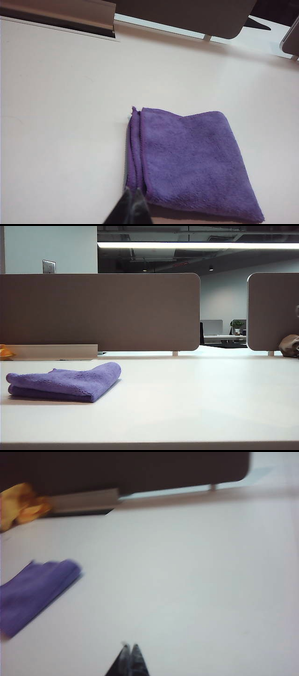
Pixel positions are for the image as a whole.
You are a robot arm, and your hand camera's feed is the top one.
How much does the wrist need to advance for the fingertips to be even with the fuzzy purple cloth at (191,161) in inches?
4.9 inches
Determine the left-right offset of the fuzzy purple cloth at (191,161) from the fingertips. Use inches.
right 2.1 inches
